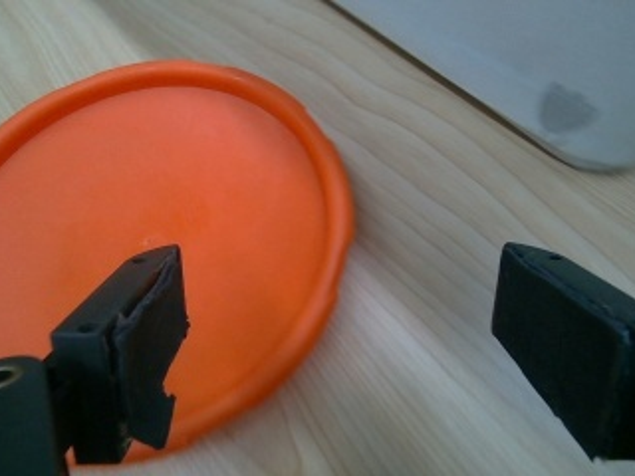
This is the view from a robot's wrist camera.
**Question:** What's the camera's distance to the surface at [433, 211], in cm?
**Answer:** 16.3 centimeters.

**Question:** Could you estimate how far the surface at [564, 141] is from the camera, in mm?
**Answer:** 158 millimeters.

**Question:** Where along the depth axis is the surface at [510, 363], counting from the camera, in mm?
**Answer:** 138 millimeters.

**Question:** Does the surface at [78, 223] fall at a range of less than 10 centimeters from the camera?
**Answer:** Nope.

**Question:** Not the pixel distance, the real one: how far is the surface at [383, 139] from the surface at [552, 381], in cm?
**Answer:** 11.9 centimeters.

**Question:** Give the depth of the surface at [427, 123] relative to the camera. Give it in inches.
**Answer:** 7.1 inches.

